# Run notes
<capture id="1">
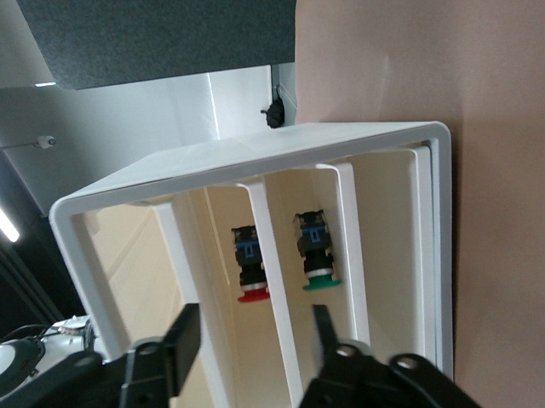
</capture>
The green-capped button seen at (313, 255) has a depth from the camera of 33 centimeters.
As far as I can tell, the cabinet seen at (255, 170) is 23 centimeters from the camera.
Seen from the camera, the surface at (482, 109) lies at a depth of 23 centimeters.
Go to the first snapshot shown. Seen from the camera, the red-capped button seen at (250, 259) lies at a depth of 34 centimeters.
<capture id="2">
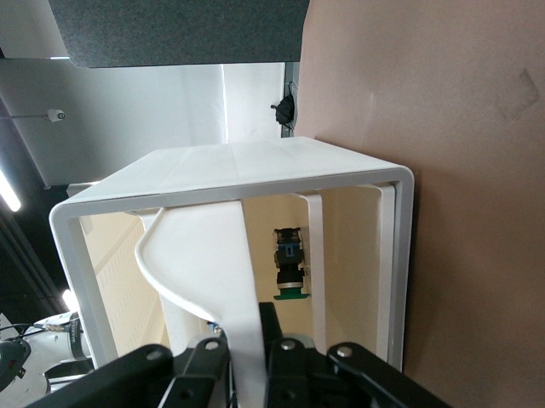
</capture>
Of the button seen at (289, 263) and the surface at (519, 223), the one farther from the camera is the button seen at (289, 263).
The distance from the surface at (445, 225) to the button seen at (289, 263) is 17 centimeters.
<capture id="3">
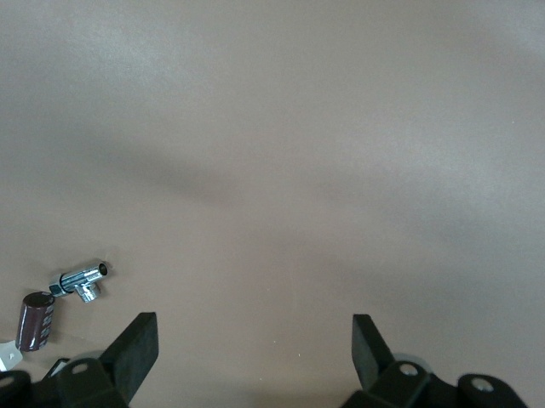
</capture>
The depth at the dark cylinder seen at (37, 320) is 36 centimeters.
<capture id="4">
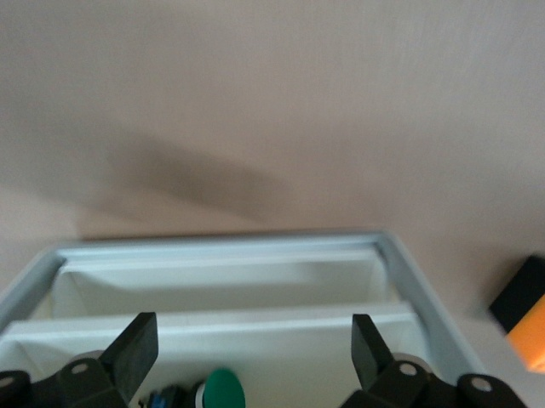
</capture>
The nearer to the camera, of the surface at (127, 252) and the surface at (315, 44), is the surface at (315, 44).
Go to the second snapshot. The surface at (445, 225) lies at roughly 25 centimeters from the camera.
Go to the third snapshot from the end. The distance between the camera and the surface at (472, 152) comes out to 22 centimeters.
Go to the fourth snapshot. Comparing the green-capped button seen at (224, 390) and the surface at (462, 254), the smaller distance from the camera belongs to the green-capped button seen at (224, 390).
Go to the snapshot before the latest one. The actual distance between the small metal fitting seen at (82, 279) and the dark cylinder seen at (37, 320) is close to 7 centimeters.
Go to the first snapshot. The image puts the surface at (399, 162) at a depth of 28 centimeters.
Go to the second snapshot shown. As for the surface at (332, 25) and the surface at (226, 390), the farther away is the surface at (332, 25).
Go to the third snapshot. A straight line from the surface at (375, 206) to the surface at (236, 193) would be 15 centimeters long.
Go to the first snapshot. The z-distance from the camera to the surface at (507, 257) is 23 centimeters.
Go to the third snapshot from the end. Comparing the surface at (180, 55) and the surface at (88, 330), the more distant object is the surface at (180, 55).
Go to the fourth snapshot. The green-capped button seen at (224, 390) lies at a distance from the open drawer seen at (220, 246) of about 10 centimeters.
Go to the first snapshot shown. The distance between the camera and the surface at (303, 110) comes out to 66 centimeters.
